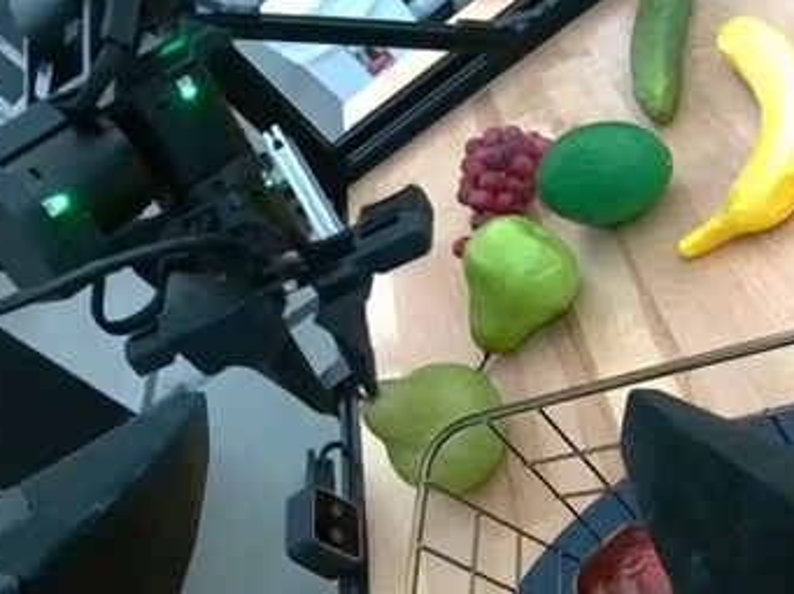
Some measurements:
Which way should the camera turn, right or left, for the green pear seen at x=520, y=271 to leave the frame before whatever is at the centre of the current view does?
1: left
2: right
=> 1: left
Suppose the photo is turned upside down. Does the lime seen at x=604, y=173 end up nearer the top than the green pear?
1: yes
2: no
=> 2: no
